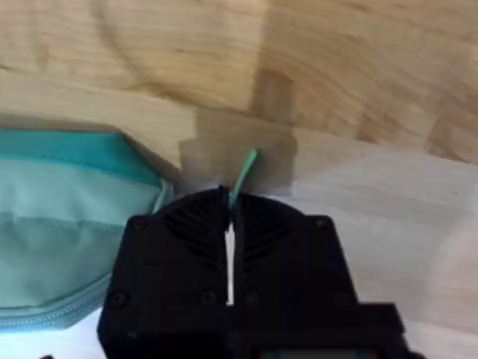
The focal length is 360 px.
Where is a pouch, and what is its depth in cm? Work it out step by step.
Position in the image: (14, 234)
Edges: (38, 131), (38, 328)
Apparent size = 328 - 131 = 197 px
Real size ≈ 10.0 cm
Distance = focal length · real size / apparent size = 360 · 10.0 / 197 = 18.3 cm
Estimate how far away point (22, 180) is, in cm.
19.5
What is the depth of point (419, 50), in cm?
14.6
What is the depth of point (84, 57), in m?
0.166
